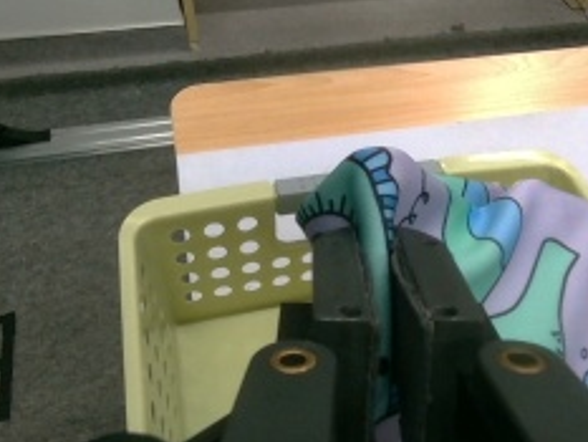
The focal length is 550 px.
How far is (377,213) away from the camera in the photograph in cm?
10.5

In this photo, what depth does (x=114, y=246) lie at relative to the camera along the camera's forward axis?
1070mm

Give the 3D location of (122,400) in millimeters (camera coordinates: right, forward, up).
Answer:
(-277, 885, -290)

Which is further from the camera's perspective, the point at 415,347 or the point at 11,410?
the point at 11,410

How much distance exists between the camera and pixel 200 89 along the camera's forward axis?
44.1 centimetres

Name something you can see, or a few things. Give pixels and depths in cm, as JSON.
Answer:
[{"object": "fabric", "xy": [538, 281], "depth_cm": 12.7}]

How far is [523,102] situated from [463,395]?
42.2cm

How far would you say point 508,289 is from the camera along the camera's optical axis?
125 millimetres

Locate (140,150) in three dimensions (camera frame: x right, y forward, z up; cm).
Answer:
(-33.7, 122.8, 15.4)

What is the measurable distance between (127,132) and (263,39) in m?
0.469

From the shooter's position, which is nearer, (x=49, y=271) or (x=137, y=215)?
(x=137, y=215)

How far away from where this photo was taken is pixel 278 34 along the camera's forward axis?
1494 millimetres

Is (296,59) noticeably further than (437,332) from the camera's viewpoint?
Yes

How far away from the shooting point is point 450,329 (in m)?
0.076

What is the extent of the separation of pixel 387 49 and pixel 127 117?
69.5 cm

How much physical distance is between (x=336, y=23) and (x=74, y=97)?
0.717 metres

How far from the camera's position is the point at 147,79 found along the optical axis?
1365 millimetres

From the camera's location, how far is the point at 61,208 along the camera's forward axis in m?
1.118
